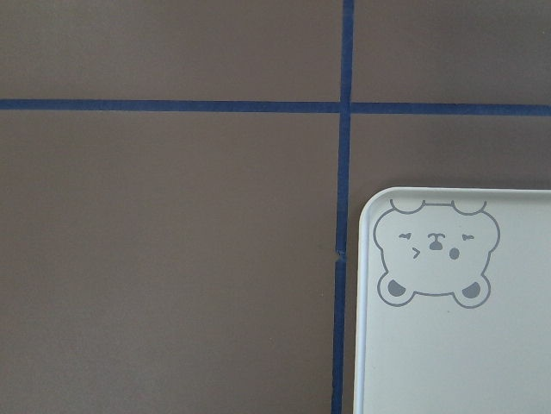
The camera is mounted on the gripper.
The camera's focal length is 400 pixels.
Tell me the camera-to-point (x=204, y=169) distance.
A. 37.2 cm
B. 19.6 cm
A. 37.2 cm
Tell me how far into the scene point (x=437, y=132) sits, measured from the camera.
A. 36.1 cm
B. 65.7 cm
A. 36.1 cm
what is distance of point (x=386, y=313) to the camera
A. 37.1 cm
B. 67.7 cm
A. 37.1 cm
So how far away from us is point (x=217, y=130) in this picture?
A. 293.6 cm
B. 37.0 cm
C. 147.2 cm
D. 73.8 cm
B. 37.0 cm
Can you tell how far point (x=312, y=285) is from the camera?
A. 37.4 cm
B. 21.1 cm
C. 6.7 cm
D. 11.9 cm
A. 37.4 cm
